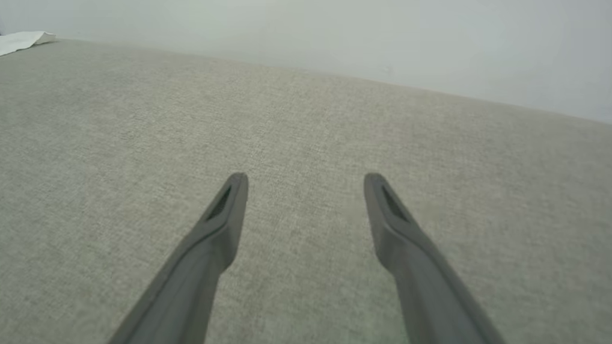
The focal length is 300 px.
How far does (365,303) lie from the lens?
120 millimetres

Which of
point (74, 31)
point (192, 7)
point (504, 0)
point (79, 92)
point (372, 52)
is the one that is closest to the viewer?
point (79, 92)

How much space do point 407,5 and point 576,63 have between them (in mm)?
219

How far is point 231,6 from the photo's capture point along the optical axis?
0.450 m

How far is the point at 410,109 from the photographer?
0.786 feet

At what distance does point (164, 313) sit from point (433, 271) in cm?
6.1

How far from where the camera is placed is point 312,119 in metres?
0.219

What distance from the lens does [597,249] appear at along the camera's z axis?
0.457 feet

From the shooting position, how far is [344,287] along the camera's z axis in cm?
12.4

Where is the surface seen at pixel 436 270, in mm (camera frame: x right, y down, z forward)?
(31, 24, 71)

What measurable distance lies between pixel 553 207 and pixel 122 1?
0.677m

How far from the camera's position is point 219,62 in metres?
0.317

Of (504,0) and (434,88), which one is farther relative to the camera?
(434,88)

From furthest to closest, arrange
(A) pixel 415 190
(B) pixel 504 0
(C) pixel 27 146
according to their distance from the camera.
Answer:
1. (B) pixel 504 0
2. (C) pixel 27 146
3. (A) pixel 415 190

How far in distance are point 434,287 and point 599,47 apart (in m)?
0.443

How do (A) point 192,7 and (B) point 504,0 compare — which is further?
(A) point 192,7

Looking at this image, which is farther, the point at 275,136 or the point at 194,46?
the point at 194,46

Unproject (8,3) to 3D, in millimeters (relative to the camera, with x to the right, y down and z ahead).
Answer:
(-691, -390, 621)

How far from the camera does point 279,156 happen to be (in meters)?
0.186

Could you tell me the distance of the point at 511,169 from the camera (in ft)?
0.596

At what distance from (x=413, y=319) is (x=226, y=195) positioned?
6.2 cm

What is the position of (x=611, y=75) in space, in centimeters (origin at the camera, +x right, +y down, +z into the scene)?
(37.3, -11.8, 34.1)

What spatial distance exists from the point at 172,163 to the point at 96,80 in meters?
0.171
